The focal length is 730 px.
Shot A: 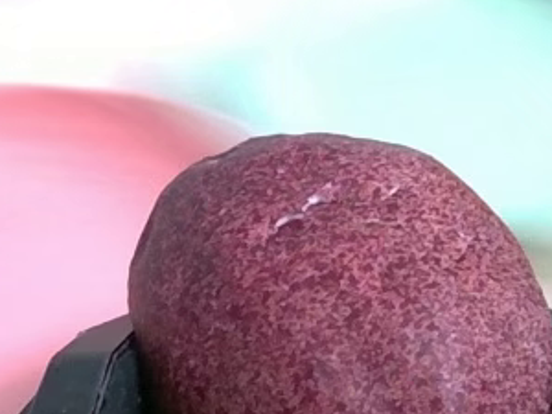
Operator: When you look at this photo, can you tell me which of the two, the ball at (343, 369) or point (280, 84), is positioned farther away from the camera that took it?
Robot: point (280, 84)
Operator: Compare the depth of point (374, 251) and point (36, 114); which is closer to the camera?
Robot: point (374, 251)
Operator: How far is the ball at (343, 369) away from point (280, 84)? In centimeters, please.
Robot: 21.2 cm
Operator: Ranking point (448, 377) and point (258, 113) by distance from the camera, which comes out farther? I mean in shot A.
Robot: point (258, 113)
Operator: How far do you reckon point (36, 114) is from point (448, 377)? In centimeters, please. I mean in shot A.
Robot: 20.8 cm
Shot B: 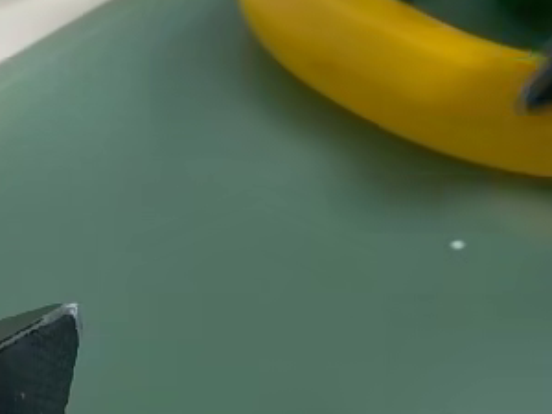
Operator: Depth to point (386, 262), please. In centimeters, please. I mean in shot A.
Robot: 7.8 cm
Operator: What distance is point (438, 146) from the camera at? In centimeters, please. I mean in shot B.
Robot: 20.1 cm
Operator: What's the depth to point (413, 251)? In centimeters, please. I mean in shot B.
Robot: 18.6 cm
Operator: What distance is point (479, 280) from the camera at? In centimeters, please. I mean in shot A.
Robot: 8.0 cm
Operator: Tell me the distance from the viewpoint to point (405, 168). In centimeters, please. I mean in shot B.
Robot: 20.7 cm
